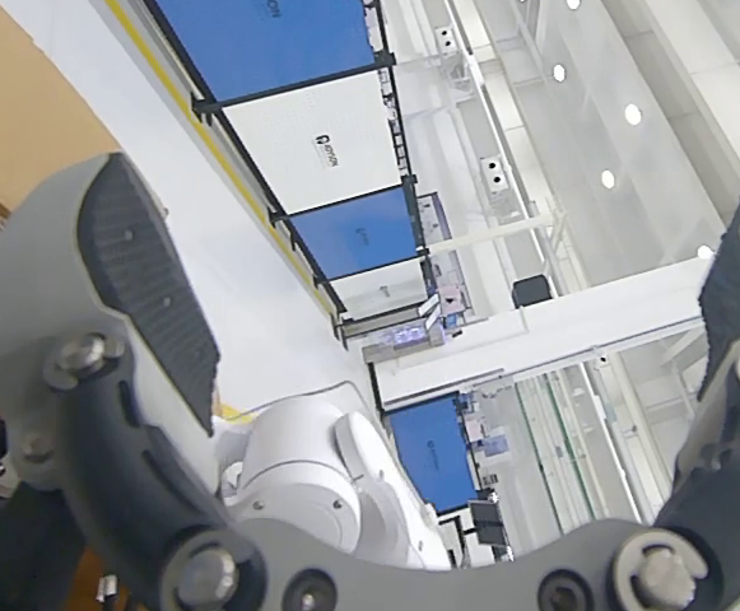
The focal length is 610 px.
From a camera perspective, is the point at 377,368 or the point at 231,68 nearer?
the point at 231,68

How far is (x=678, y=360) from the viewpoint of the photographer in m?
7.129

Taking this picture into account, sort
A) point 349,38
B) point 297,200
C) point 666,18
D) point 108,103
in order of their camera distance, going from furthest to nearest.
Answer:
1. point 666,18
2. point 297,200
3. point 349,38
4. point 108,103

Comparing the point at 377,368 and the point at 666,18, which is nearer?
the point at 666,18

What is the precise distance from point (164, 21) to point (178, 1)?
0.464 feet

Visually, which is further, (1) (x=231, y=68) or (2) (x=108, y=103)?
(1) (x=231, y=68)

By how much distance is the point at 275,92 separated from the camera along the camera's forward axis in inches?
132.10

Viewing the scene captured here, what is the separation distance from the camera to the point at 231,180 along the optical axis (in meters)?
3.716

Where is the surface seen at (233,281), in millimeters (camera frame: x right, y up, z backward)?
(-731, 135, -3431)

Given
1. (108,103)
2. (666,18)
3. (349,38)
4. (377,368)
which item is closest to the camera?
(108,103)

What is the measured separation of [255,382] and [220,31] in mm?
1860

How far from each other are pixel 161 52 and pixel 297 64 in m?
0.697

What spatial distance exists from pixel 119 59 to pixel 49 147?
7.836ft

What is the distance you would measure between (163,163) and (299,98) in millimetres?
1009

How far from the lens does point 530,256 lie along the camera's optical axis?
7591 mm

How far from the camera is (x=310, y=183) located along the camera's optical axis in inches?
167.90

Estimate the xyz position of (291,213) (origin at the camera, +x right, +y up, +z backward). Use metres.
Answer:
(-0.577, 0.678, -4.527)

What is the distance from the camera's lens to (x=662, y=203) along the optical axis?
21.401ft

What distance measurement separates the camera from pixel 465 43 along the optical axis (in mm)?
7114

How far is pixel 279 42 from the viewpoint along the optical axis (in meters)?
3.020

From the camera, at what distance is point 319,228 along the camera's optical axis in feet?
15.727

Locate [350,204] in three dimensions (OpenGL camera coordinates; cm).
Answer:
(-14.0, 75.2, -455.0)

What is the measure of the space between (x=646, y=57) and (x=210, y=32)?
4992 mm
